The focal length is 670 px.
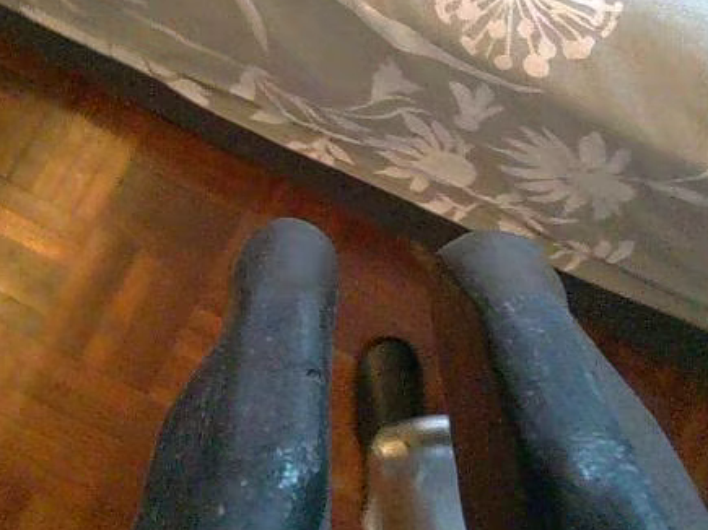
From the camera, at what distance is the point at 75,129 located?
2.154 ft

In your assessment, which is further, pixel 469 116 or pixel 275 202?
pixel 275 202

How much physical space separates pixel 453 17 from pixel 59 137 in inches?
19.79

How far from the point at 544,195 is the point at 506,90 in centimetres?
10.3

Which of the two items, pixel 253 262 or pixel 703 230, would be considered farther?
pixel 703 230

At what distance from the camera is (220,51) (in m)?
0.379

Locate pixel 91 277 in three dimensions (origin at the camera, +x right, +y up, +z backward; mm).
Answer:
(-264, -12, -653)

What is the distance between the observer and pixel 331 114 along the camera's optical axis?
0.407 metres

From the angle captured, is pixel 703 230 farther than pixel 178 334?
No

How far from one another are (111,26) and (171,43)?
46mm

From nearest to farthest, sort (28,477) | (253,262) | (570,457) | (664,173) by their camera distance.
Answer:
(570,457), (253,262), (664,173), (28,477)

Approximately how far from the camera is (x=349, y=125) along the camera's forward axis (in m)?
0.414

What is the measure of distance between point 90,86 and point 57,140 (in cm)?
6.5

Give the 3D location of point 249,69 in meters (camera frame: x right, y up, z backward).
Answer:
(-0.063, 0.118, -0.386)

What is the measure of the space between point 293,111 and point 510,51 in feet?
0.543

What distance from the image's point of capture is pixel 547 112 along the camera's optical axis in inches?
12.80

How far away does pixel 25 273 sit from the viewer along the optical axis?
645mm

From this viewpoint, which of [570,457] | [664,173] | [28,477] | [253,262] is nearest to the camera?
[570,457]

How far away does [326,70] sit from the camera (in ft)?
1.178

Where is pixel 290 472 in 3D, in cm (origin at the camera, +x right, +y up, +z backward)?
(-0.6, -1.8, -5.8)

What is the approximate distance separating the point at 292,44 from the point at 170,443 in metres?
0.312

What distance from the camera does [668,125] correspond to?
30.5cm

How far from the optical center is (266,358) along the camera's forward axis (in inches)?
2.64
